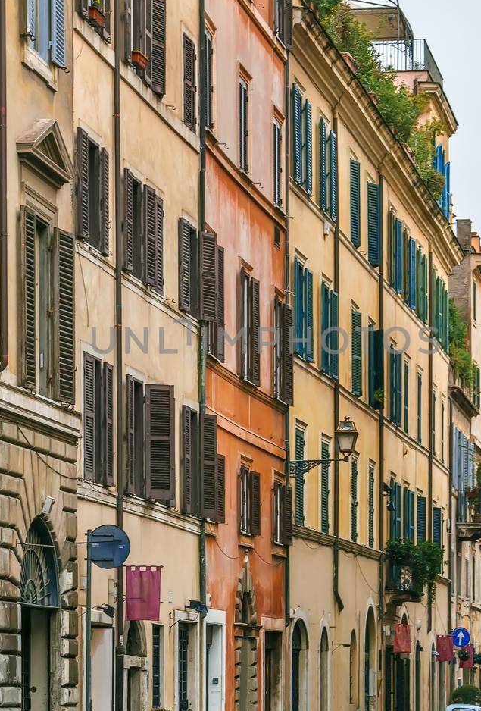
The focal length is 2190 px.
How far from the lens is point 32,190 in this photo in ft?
86.5

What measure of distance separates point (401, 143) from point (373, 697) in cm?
1446

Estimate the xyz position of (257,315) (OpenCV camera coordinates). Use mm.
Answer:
(317, -757, 41619)

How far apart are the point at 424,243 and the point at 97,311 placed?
122 feet

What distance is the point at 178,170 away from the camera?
35362 millimetres

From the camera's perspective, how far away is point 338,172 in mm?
51225

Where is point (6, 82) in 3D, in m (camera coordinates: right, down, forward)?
(-2.72, -3.18, 25.44)

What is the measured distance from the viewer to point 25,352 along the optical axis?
26012 millimetres

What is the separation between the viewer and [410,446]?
61698 millimetres

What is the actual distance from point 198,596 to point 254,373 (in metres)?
6.43

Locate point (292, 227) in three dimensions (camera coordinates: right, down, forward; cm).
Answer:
(109, -265, 4544)

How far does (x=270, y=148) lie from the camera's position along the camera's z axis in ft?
144

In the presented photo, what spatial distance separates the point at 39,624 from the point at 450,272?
48.7 m

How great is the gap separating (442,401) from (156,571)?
3920 cm

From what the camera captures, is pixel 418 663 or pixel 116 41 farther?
pixel 418 663

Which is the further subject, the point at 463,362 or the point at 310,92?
the point at 463,362

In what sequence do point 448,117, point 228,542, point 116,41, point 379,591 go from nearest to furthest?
point 116,41
point 228,542
point 379,591
point 448,117

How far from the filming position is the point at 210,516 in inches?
1444

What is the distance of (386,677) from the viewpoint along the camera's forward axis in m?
57.1

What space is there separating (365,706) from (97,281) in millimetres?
26038

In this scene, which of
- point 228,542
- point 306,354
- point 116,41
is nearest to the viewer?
point 116,41

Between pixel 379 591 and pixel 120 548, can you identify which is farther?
pixel 379 591

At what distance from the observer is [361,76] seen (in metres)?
57.3
